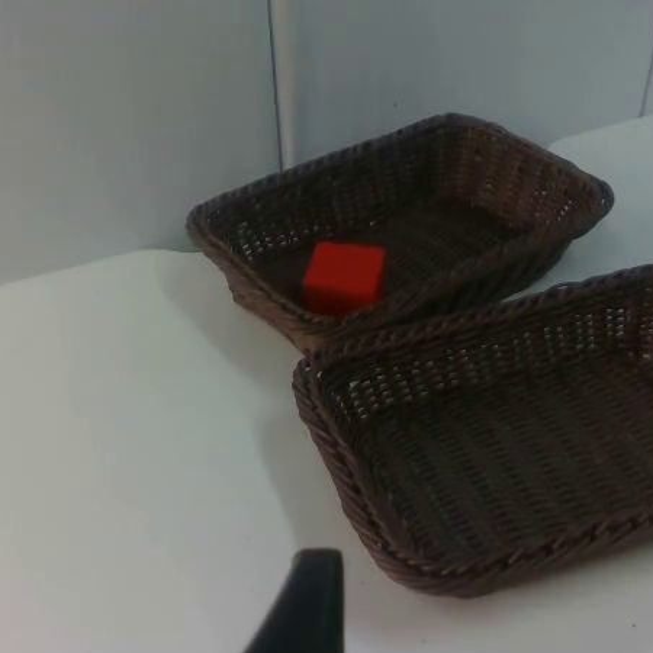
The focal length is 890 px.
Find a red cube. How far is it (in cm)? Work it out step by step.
Pixel: (341, 277)
Opposite edges: (304, 276), (381, 283)
Apparent size = √((381 - 304)² + (283 - 276)²) = 77 px
Actual size ≈ 5.3 cm
Distance from the camera = focal length · actual size / apparent size = 890 · 5.3 / 77 = 61.3 cm
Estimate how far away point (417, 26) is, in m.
0.748
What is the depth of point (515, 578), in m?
0.436
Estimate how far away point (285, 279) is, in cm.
69.4
